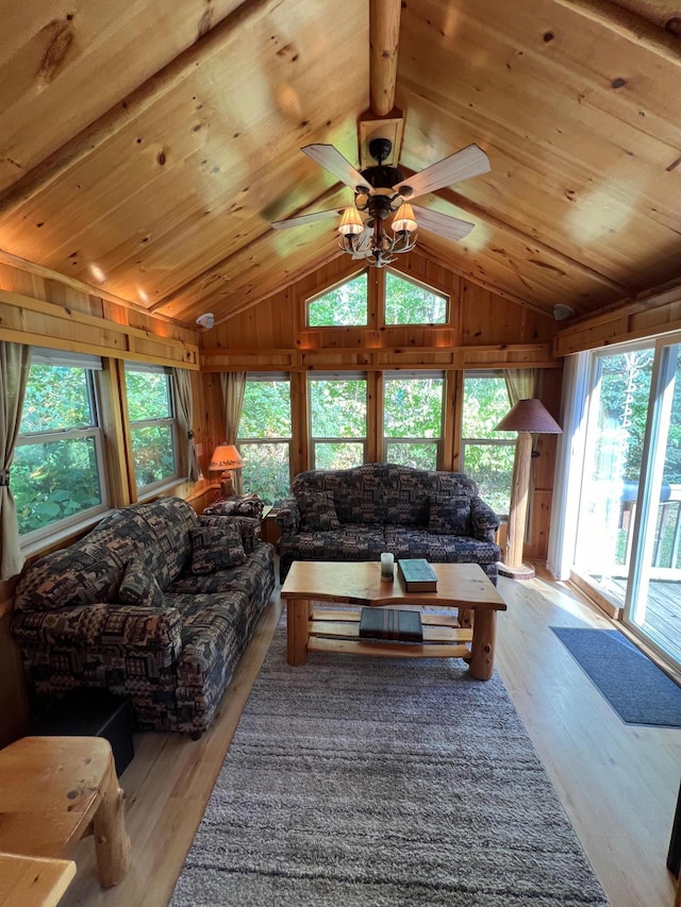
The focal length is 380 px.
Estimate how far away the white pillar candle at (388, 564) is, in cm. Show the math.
Endpoints: (387, 552), (387, 579)
True span ≈ 18.4 cm
Span in pixels = 579 − 552 = 27 px
Depth = focal length × true span ÷ span in pixels = 380 × 18.4 ÷ 27 = 259.0 cm
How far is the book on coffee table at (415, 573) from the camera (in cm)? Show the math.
Endpoints: (399, 573), (435, 573)
True span ≈ 23.0 cm
Span in pixels = 435 − 399 = 36 px
Depth = focal length × true span ÷ span in pixels = 380 × 23.0 ÷ 36 = 242.8 cm
